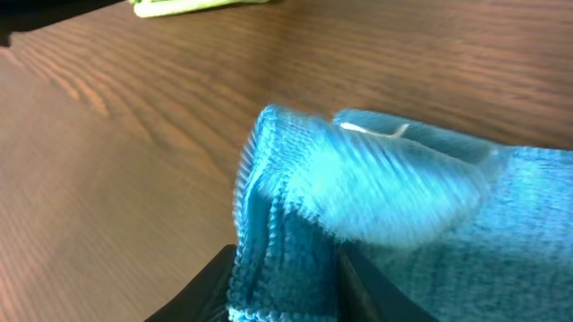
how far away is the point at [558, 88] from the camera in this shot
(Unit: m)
0.135
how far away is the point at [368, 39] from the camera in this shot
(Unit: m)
0.185
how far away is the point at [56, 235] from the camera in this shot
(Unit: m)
0.242
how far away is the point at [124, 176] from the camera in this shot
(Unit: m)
0.233
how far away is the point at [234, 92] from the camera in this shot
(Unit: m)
0.215
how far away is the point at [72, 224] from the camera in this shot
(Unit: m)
0.238
